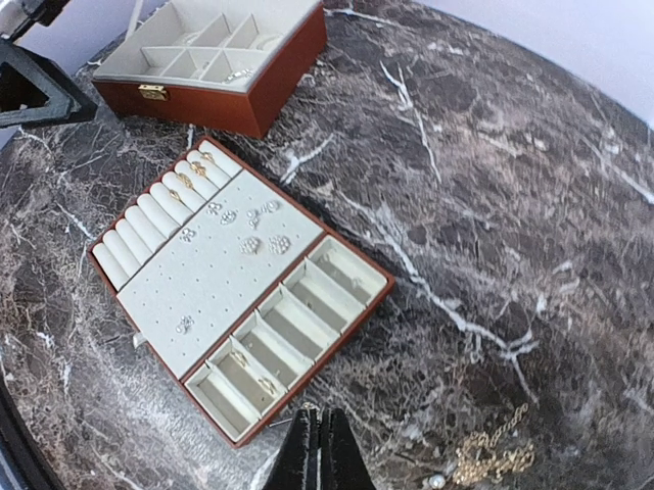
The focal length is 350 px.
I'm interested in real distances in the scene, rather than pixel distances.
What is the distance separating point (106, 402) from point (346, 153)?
0.30 meters

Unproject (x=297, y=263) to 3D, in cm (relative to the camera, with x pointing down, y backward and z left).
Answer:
(1.2, -24.0, 1.3)

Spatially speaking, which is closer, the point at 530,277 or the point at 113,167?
the point at 530,277

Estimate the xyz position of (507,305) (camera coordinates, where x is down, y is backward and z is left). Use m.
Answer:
(0.045, -0.234, -0.143)

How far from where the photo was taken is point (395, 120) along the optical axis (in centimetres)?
31.4

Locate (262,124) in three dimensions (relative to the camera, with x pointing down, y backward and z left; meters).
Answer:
(-0.113, -0.309, 0.051)

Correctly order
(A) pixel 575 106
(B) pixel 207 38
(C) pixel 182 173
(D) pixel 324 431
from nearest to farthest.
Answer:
(D) pixel 324 431, (C) pixel 182 173, (A) pixel 575 106, (B) pixel 207 38

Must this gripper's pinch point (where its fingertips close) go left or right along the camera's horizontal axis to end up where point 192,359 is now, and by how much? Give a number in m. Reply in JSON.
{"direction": "left", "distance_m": 0.085}

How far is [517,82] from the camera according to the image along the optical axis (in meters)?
0.33

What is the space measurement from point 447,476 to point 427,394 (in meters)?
0.06

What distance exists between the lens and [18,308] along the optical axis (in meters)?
0.28

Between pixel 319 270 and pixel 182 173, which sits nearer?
pixel 319 270

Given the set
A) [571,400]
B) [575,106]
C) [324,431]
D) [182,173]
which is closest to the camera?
[324,431]

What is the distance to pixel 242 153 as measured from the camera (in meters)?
0.32

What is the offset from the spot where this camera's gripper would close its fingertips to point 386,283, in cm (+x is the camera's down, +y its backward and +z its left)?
(-2.7, -13.6, -4.6)

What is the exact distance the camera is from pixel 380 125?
0.31 m

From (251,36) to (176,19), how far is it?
0.413 feet

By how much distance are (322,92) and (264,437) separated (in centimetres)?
32.0

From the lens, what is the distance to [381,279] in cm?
23.1

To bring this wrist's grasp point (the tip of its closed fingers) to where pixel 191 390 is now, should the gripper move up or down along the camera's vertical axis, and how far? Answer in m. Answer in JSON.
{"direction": "down", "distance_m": 0.046}

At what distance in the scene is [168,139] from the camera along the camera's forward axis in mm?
337

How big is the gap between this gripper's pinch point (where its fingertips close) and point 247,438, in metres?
0.13

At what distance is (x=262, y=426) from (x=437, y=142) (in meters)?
0.27

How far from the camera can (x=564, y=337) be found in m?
0.22

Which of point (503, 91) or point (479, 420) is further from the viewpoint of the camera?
point (503, 91)

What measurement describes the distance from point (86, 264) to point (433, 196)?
32.4 cm

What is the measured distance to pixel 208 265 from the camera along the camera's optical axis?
9.70 inches
